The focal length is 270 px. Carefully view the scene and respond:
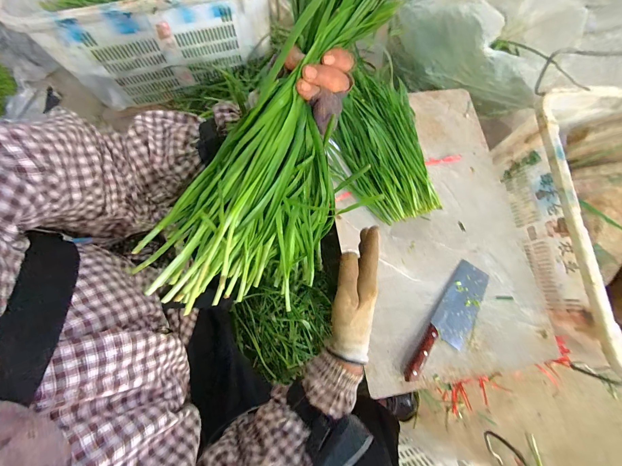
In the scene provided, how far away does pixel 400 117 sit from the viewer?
64.9 centimetres

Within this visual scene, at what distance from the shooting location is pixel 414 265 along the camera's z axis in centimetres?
59.1

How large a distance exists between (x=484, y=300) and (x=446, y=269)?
0.100 meters

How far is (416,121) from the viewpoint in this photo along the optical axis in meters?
0.664

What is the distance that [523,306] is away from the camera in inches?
22.77

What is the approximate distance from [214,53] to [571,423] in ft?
5.011

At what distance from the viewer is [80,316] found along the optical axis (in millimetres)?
207

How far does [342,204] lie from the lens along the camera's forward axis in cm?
61.8

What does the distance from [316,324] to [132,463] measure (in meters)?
0.481

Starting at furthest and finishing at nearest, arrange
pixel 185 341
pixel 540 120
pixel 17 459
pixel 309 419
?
pixel 540 120, pixel 185 341, pixel 309 419, pixel 17 459

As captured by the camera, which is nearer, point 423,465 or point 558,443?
point 423,465

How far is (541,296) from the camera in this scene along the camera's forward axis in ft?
1.948

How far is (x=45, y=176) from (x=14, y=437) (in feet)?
0.566

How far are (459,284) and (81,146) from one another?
663mm

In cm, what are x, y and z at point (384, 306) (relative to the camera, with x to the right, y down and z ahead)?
(15.5, 15.7, 56.8)

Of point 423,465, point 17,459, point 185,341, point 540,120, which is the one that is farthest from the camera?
point 540,120

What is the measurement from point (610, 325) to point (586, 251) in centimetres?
14.7

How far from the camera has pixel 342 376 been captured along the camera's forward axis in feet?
0.968

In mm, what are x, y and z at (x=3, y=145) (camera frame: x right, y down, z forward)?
(-212, -60, 184)

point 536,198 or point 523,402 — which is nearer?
point 536,198

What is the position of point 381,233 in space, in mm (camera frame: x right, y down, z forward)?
(158, 0, 601)

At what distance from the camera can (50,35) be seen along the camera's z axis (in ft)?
2.133

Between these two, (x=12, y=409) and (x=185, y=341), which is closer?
(x=12, y=409)
